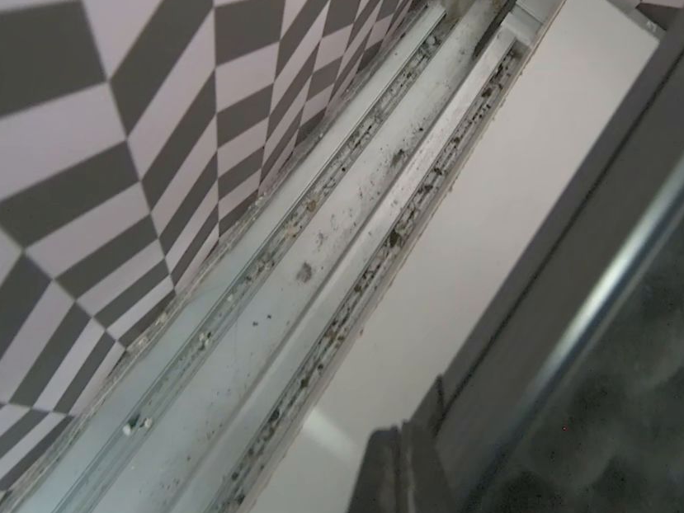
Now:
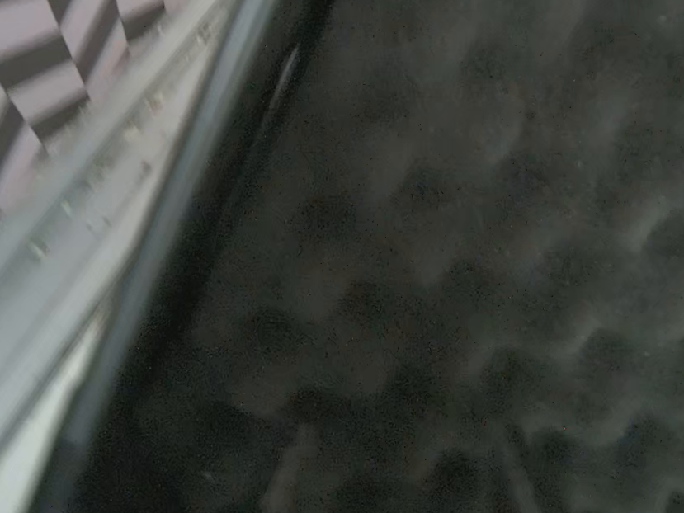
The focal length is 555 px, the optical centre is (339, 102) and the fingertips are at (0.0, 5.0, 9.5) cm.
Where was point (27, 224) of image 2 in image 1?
[200, 313]
